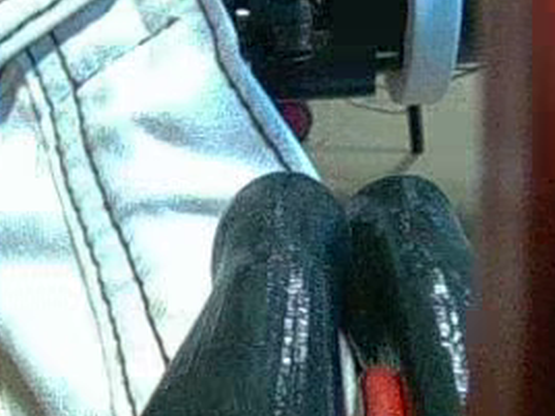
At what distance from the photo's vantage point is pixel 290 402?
63 millimetres

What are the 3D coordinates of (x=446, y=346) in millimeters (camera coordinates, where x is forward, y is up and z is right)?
(67, -11, 13)

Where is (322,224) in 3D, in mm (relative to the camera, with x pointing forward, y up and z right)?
(84, -2, 4)

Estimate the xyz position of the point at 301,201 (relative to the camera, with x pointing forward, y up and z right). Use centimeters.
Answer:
(8.7, 0.1, 0.2)

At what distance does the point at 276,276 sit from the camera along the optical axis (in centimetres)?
7.4

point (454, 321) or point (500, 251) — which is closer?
point (500, 251)

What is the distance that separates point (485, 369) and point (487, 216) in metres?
0.010

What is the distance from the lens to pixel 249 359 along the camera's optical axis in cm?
6.6

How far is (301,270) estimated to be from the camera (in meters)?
0.076

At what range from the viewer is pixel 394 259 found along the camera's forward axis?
0.078 metres

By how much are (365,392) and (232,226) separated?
2.4 cm

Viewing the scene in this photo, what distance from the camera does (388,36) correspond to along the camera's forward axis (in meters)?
0.213

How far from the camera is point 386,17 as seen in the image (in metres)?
0.211

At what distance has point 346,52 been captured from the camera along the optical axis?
0.706 feet

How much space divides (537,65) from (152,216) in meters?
0.098

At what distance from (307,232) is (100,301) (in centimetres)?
5.2

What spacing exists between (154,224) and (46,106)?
3.5cm

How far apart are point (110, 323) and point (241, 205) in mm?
42

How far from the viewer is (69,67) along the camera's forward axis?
0.152 metres
